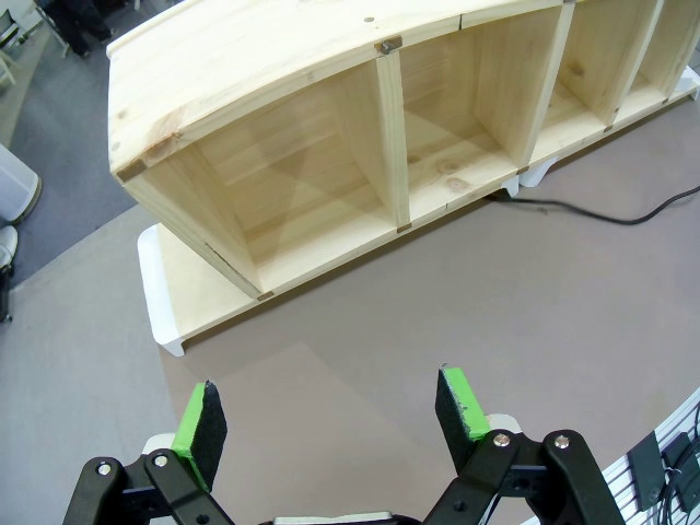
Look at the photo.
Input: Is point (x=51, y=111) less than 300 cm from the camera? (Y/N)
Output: Y
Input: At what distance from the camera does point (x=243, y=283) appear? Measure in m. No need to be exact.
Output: 0.43 m
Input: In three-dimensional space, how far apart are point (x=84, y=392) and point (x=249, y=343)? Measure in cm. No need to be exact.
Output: 33 cm
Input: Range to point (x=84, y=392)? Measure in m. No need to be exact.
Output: 0.55 m
